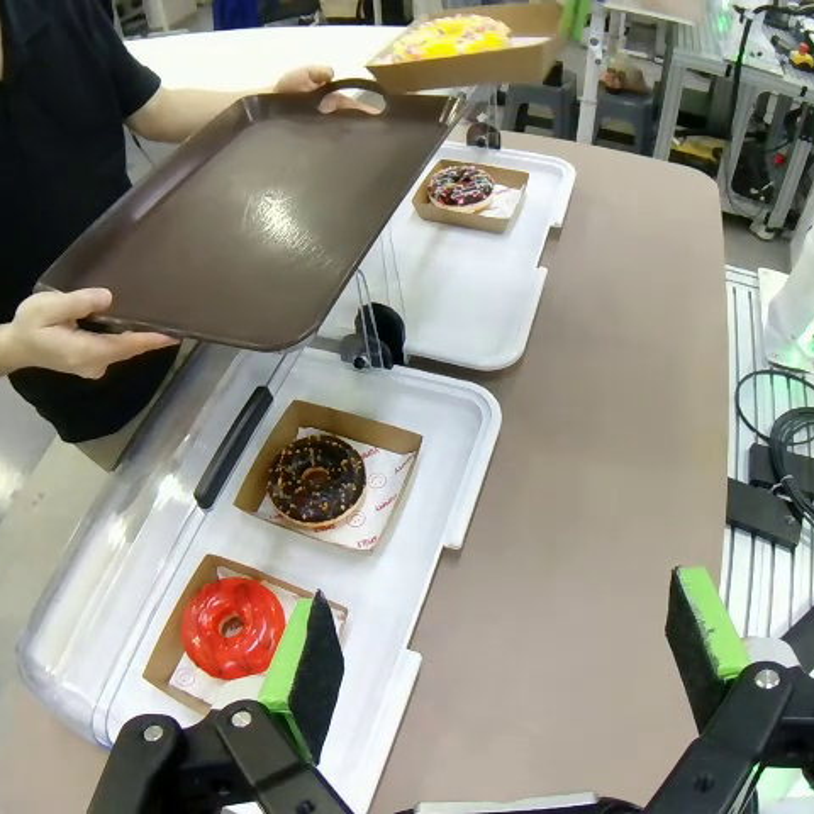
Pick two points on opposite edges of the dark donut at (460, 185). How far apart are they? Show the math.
Real size ≈ 9.4 cm
Opposite edges: (428, 185), (494, 185)
Size in pixels = 494 − 428 = 66 px
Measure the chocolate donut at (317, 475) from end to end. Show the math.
Real size ≈ 9.1 cm
Opposite edges: (273, 503), (361, 459)
Size in pixels = √((361 − 273)² + (503 − 459)²) = 98 px
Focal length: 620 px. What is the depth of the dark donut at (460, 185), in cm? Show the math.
Depth = focal length × real size / size in pixels = 620 × 9.4 / 66 = 88.3 cm
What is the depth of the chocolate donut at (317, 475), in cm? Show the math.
Depth = focal length × real size / size in pixels = 620 × 9.1 / 98 = 57.6 cm
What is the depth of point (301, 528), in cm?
53.2
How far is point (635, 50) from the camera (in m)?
3.195
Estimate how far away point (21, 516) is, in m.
1.468
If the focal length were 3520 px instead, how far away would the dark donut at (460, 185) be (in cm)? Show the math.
Depth = focal length × real size / size in pixels = 3520 × 9.4 / 66 = 501.3 cm
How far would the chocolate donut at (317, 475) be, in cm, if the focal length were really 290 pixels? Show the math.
Depth = focal length × real size / size in pixels = 290 × 9.1 / 98 = 26.9 cm
